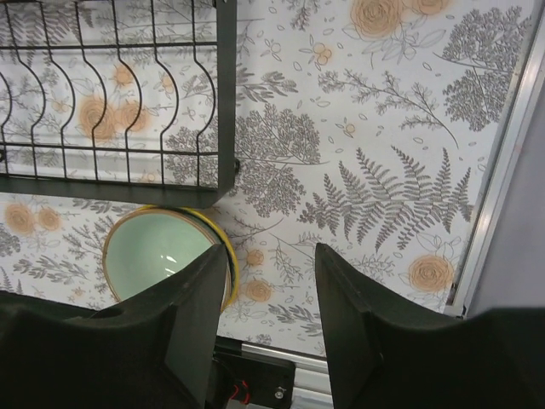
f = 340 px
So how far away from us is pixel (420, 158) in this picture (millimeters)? 291 millimeters.
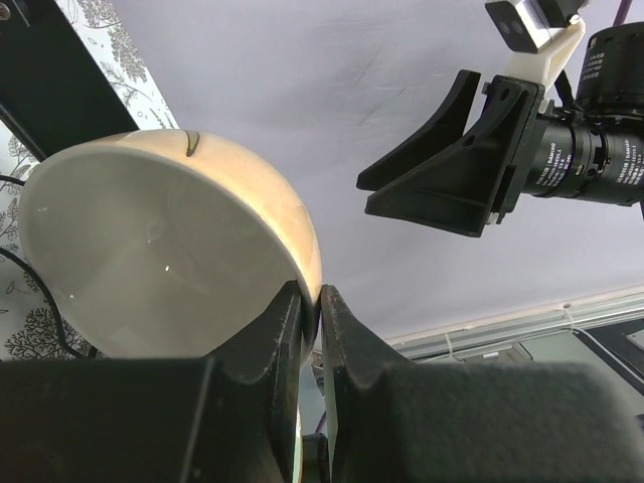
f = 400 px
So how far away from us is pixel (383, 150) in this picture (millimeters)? 468 millimeters.
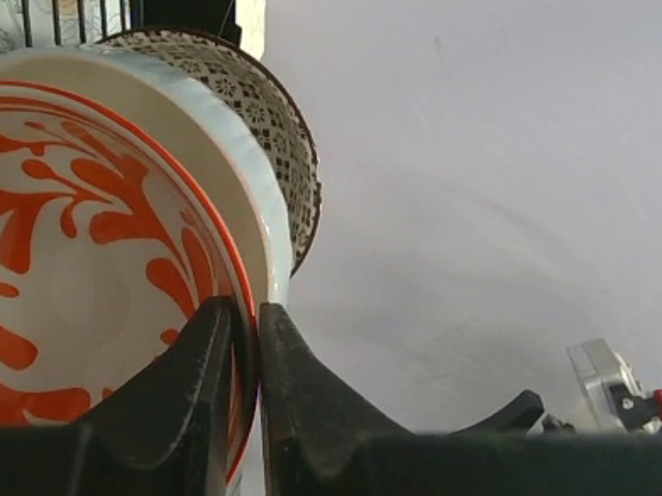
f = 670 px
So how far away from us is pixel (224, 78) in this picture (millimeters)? 221 millimeters.
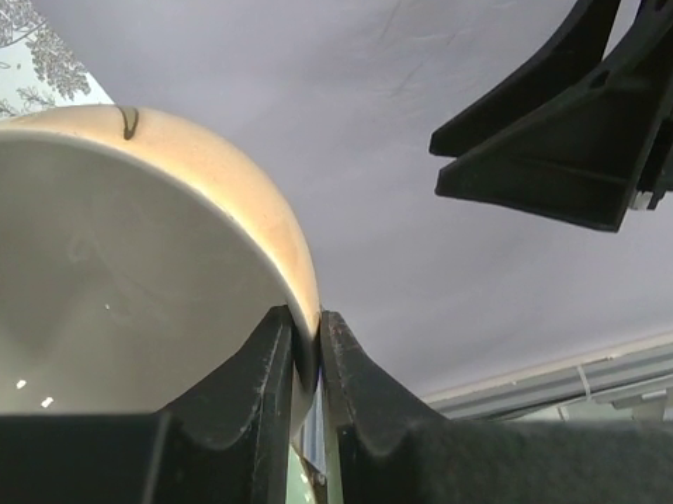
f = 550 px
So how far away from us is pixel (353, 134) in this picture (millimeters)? 454 millimeters.
